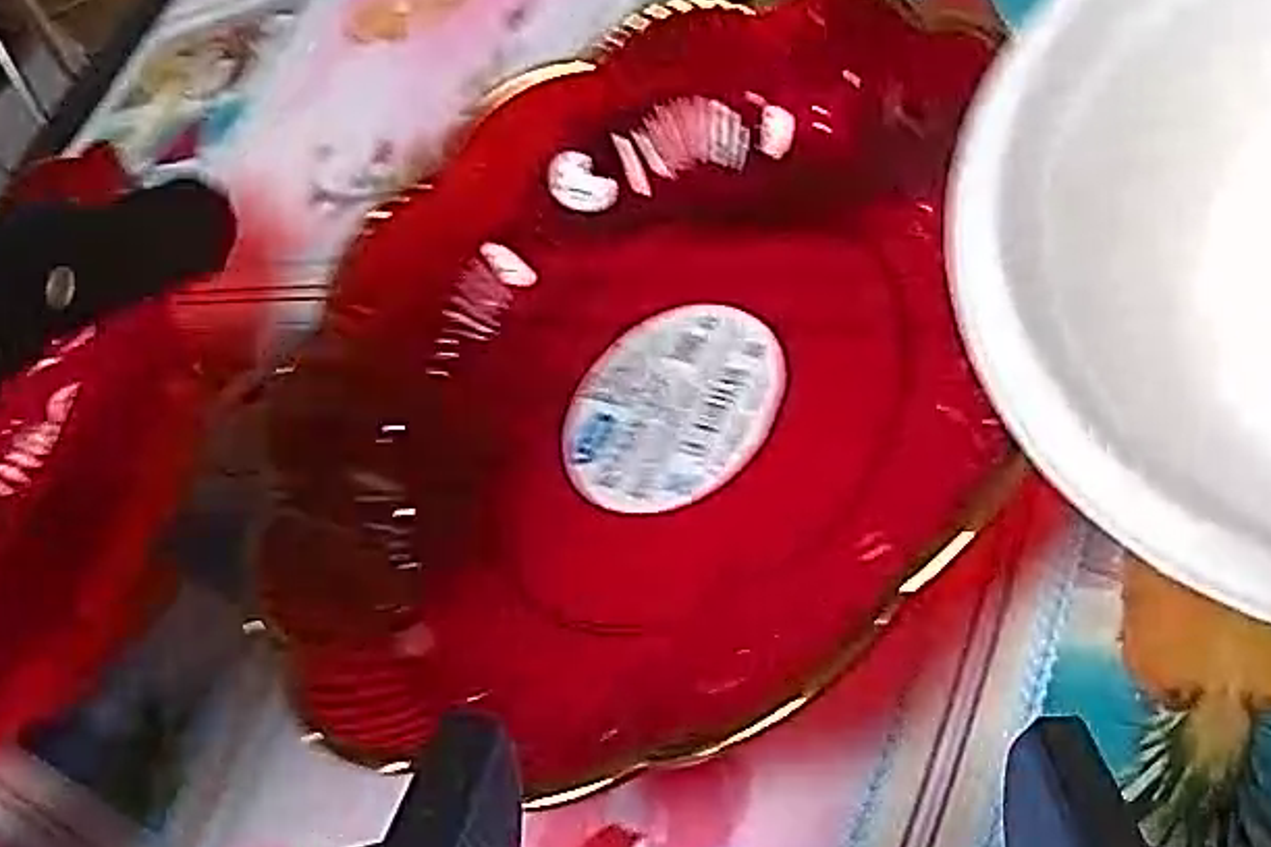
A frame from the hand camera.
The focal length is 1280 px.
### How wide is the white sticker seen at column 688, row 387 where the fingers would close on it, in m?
Approximately 0.045m.

